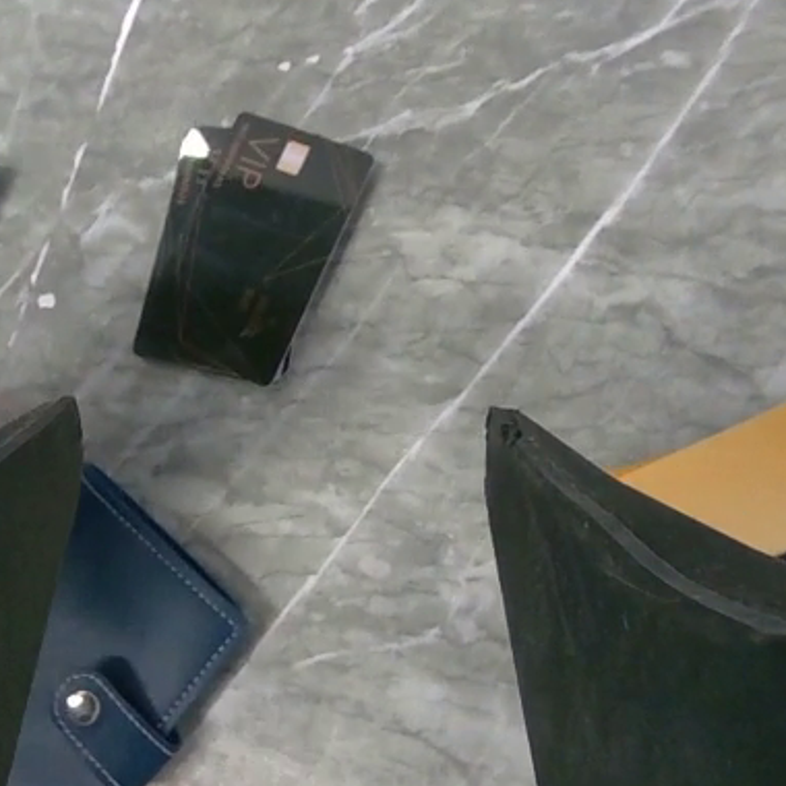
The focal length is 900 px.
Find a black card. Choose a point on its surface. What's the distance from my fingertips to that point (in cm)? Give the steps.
Where the fingertips would meet: at (277, 425), depth ≈ 14.9 cm
Black card: at (267, 180), depth ≈ 31.0 cm
Ahead = object depth - fingertip depth = 31.0 - 14.9 = 16.1 cm
Right of the fingertips ≈ -0.9 cm
Down from the fingertips ≈ -6.4 cm
Distance = √(ahead² + right² + down²) = √(16.1² + (-0.9)² + (-6.4)²) = 17.3 cm
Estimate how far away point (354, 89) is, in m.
0.315
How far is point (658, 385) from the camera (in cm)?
26.6
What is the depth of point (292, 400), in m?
0.296
